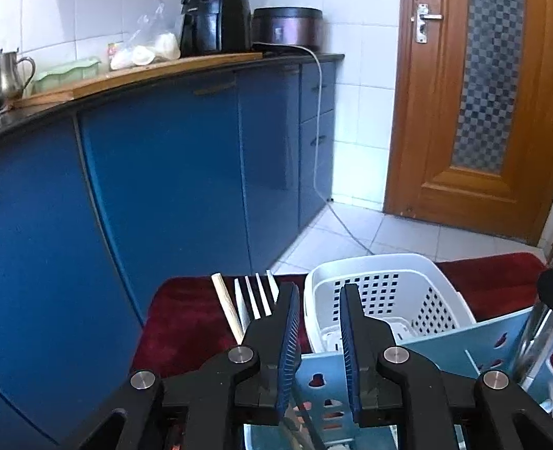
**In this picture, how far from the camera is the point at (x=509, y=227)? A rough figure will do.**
1.3 metres

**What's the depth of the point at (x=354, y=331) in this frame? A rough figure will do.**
0.1 metres

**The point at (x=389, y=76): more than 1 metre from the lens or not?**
yes

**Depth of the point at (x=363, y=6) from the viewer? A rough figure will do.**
1.2 metres

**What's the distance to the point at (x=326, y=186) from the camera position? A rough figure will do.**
1.6 metres

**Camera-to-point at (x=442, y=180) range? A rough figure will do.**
1.4 metres

